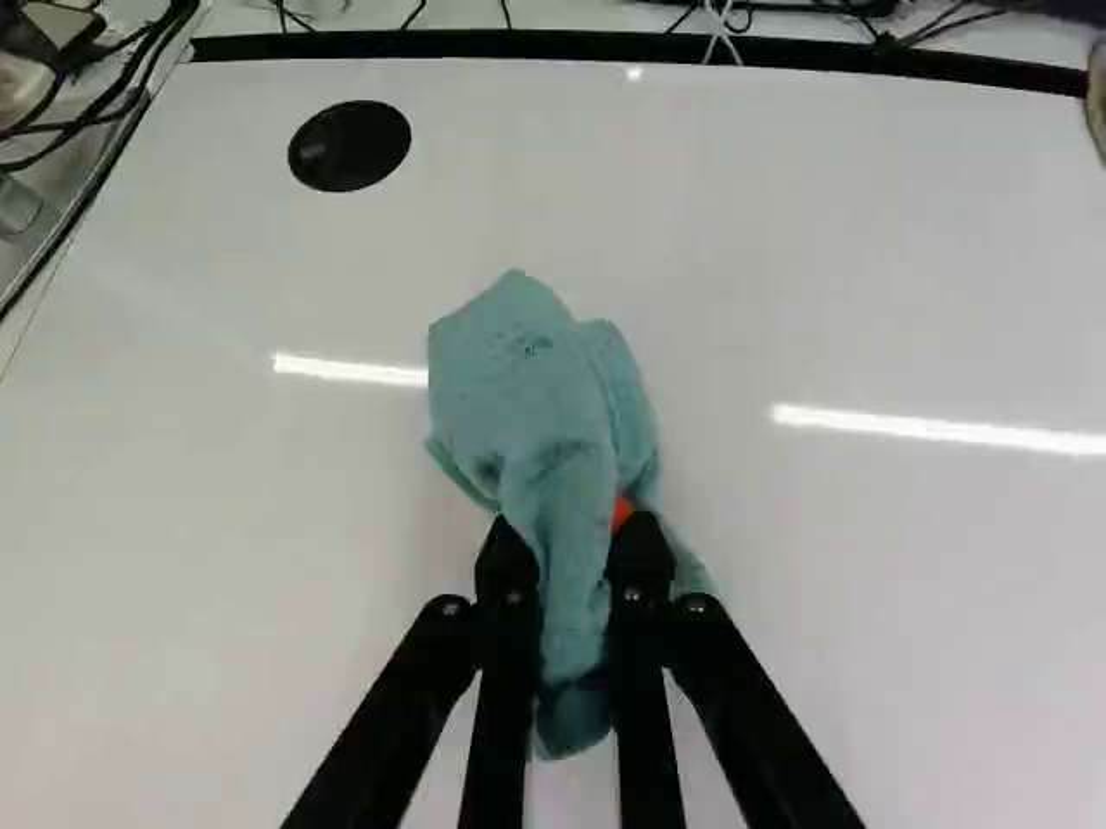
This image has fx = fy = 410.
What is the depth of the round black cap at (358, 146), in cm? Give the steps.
Actual span ≈ 8.7 cm
Edges: (289, 146), (410, 146)
Apparent span = 410 - 289 = 121 px
Distance = focal length × actual span / apparent span = 410 × 8.7 / 121 = 29.5 cm
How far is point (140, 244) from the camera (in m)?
0.263
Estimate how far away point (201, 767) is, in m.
0.169
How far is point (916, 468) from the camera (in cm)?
20.4
